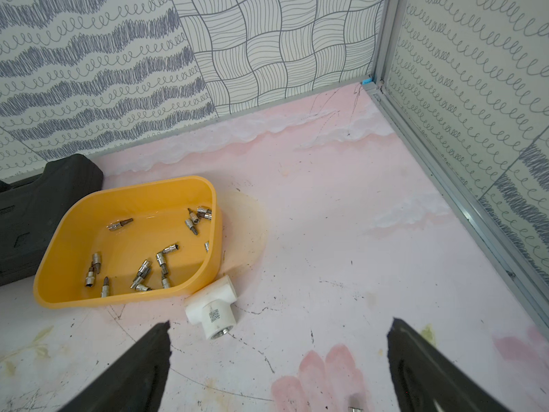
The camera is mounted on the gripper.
Question: does the surface at [257, 229] exceed 90 centimetres in distance from the camera
Write 1 for yes and 0 for no.
Answer: 0

Question: delta depth the surface at [84, 117] vs the surface at [437, 54]? Give it in centimeters. Digits only.
Answer: 9.5

Question: Range to the surface at [166, 72]? Give it in centimeters. Digits only.
Answer: 44.8

Question: Depth to the surface at [385, 361], please. Give it in centimeters. Digits only.
Answer: 26.2

Question: What distance separates the surface at [45, 119] from the camera? Give it in centimeters. Digits only.
Answer: 46.8

Question: How much distance lies between the surface at [437, 54] and the surface at [45, 119], point to point? Give it in centimeters. Digits only.
Answer: 75.4

Question: Please determine how far apart the surface at [470, 265] and the surface at [257, 229] are. Give it in centimeters. Digits only.
Answer: 29.3

